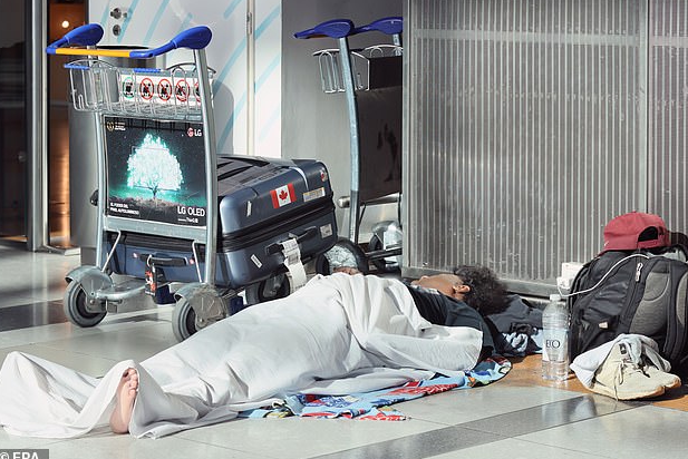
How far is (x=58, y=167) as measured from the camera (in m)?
8.85

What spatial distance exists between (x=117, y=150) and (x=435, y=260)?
5.06ft

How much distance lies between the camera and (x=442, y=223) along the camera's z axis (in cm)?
632

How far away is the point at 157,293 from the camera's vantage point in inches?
233

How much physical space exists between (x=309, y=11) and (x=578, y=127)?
2092 mm

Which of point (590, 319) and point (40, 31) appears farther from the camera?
point (40, 31)

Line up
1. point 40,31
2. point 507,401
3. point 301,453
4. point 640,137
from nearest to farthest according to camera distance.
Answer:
point 301,453 < point 507,401 < point 640,137 < point 40,31

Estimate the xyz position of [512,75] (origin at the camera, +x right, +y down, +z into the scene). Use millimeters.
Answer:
(735, -674, 5980)

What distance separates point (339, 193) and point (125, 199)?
1.98 m

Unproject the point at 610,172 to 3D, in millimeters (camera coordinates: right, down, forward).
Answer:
(1108, -239, 5693)

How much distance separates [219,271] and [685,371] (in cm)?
196

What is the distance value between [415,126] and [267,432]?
2.48m

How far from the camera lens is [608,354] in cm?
477

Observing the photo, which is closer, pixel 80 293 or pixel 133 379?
pixel 133 379

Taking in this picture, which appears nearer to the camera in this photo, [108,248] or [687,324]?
[687,324]

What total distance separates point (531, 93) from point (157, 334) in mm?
1924

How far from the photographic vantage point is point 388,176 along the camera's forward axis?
280 inches

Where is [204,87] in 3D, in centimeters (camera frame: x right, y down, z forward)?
(-56, -58, 555)

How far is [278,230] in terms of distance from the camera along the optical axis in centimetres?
588

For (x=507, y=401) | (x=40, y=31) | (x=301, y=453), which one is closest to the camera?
(x=301, y=453)

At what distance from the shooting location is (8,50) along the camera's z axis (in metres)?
8.61

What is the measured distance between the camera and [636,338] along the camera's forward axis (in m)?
4.81

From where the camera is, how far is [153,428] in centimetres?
411
